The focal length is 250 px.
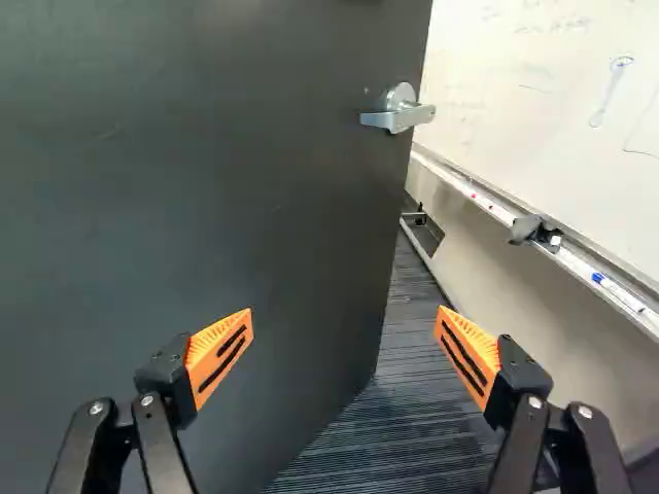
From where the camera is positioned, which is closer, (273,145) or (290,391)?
(273,145)

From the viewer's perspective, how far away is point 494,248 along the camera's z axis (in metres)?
1.160

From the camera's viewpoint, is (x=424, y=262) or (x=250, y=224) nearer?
(x=250, y=224)

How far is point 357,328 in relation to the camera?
0.764 meters

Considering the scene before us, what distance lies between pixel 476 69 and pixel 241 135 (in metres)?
1.187

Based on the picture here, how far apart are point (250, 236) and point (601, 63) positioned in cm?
89.3

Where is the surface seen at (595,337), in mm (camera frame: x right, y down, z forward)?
(787, 242, 726)

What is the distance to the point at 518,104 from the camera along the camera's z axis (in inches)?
31.75

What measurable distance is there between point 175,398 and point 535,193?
986 millimetres

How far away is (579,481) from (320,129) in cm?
41.1

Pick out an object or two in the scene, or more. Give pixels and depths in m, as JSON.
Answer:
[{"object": "whiteboard", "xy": [535, 92], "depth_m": 0.736}, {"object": "marker tray", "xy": [484, 206], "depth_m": 0.918}, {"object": "handle", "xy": [394, 113], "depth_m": 0.379}]

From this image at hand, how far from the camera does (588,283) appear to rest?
0.578 meters

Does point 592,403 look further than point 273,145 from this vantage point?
Yes

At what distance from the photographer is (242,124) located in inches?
11.34

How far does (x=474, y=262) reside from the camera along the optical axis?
1302 millimetres

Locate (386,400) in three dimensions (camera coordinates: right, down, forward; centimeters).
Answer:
(19.7, 58.3, 99.4)

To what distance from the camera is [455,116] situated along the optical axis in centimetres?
117.6

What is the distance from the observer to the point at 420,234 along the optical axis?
213.5 cm
